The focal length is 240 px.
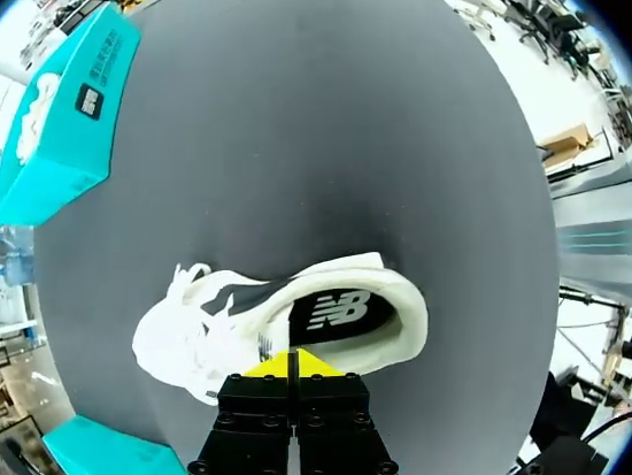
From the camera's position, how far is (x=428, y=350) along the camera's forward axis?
23.5cm

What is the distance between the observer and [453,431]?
22.4 centimetres

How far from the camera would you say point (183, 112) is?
0.844 ft

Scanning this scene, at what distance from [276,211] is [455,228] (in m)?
0.200

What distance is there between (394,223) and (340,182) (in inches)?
2.76

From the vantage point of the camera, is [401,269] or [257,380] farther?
[401,269]

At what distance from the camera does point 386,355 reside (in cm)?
15.0

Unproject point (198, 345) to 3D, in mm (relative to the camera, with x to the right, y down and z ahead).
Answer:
(-93, 85, 162)

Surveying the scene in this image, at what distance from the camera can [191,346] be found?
167 mm

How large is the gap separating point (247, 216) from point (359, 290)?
5.33 inches

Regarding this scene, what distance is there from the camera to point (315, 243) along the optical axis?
0.244 metres

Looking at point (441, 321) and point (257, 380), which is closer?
point (257, 380)

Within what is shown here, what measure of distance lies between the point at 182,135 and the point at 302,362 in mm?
295

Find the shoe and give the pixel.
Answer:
(405, 320)

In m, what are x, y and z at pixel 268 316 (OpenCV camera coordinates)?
(-0.030, 0.050, 0.145)

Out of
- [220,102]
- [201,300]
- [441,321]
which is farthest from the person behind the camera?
[220,102]

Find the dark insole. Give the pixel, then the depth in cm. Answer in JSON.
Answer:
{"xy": [337, 313], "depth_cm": 20.1}

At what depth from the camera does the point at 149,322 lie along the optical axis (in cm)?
18.5

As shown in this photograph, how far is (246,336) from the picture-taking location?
5.62 inches
